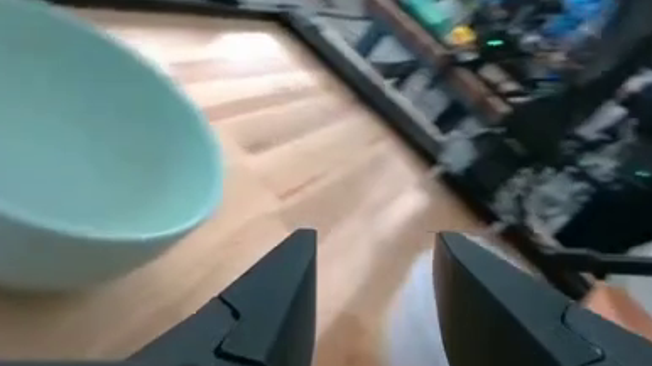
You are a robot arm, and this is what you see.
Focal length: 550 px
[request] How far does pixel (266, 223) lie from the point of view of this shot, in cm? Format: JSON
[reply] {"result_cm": 39.9}
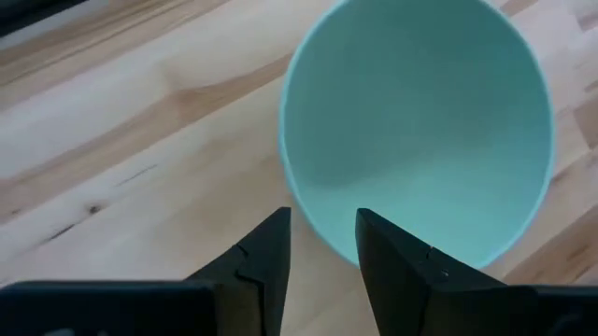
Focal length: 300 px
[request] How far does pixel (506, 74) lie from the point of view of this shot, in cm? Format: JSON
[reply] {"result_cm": 16.9}
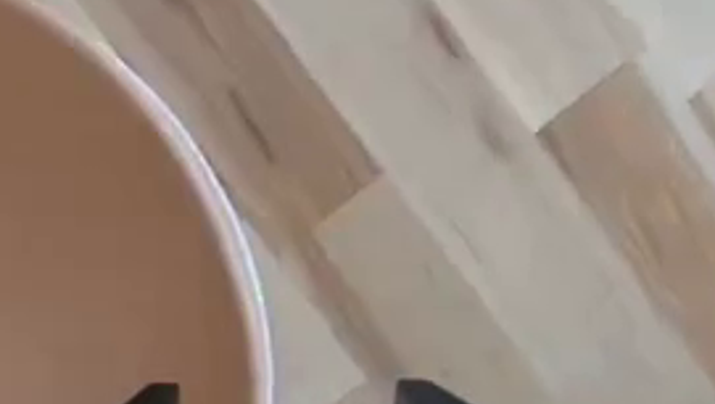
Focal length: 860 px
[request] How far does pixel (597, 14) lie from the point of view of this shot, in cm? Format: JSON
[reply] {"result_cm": 29.7}
